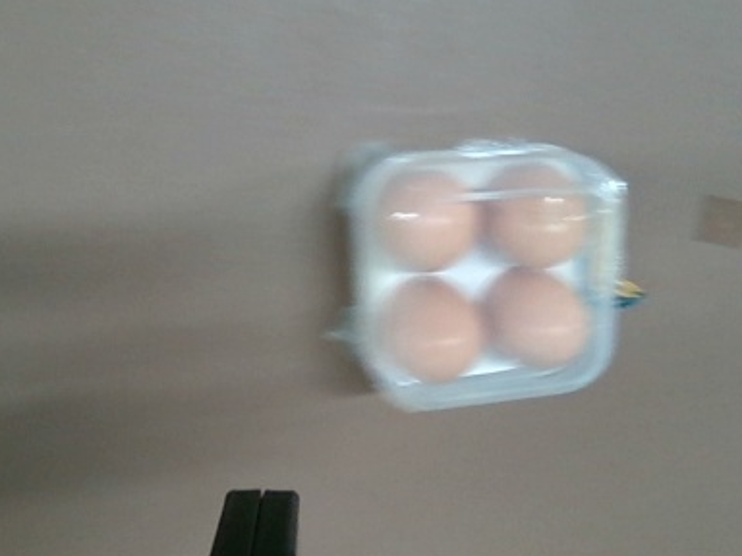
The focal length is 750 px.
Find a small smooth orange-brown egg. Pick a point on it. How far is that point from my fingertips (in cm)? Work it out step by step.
Where the fingertips would meet: at (262, 534), depth: about 16.4 cm
Small smooth orange-brown egg: at (429, 325), depth: about 29.3 cm
Ahead = object depth - fingertip depth = 29.3 - 16.4 = 12.9 cm
Right of the fingertips: about 5.7 cm
Down from the fingertips: about -3.3 cm
Straight-line distance = sqrt(ahead^2 + right^2 + down^2) = sqrt(12.9^2 + 5.7^2 + (-3.3)^2) = 14.5 cm
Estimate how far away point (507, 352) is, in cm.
30.4
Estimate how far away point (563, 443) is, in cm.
37.3
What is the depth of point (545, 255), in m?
0.305
